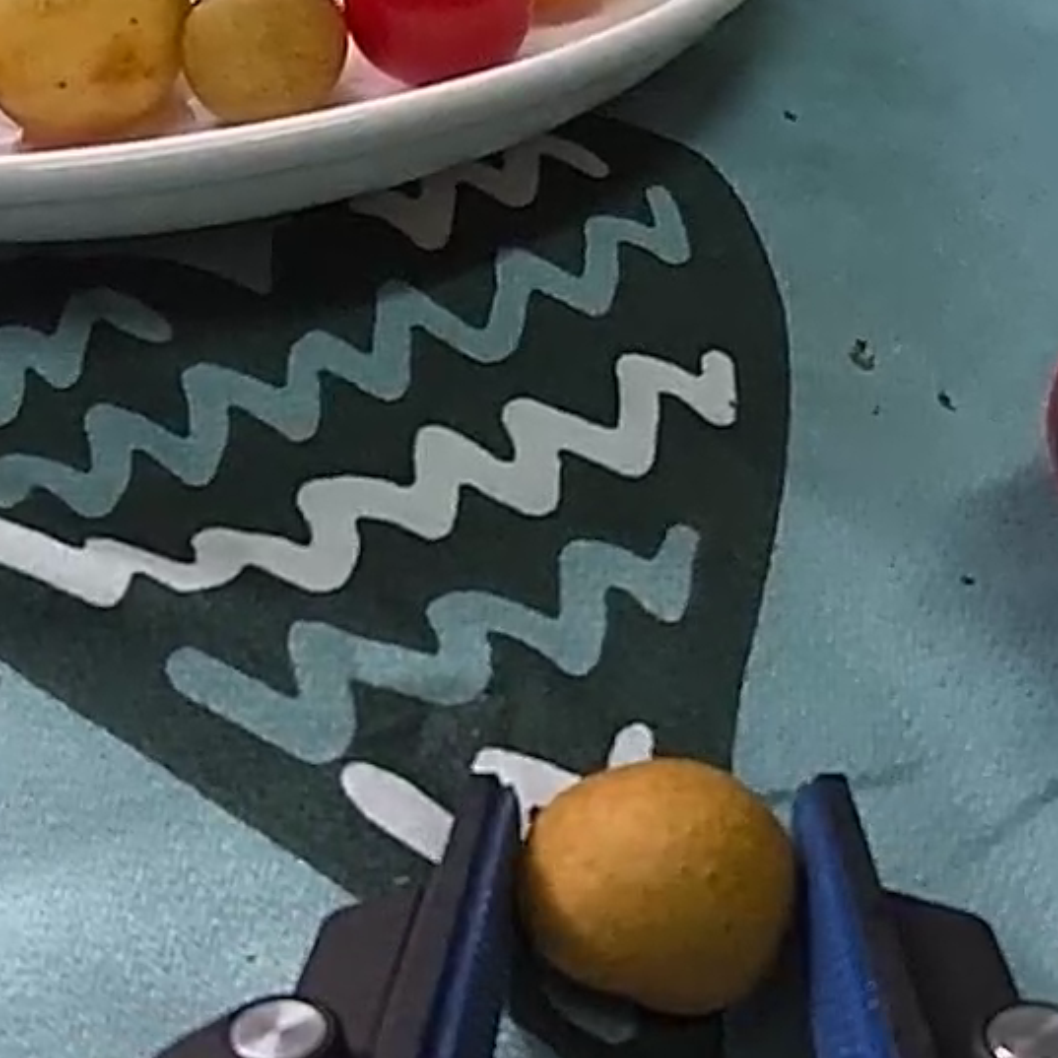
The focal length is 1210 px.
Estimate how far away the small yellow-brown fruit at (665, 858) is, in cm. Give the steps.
Physical span ~ 2.5 cm
Opposite edges: (617, 1000), (700, 759)
Span in pixels = sqrt((700 - 617)**2 + (1000 - 759)**2) = 255 px
Distance = focal length * physical span / span in pixels = 1210 * 2.5 / 255 = 11.9 cm
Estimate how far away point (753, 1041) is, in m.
0.118
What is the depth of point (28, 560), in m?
0.134
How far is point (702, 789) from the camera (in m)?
0.114
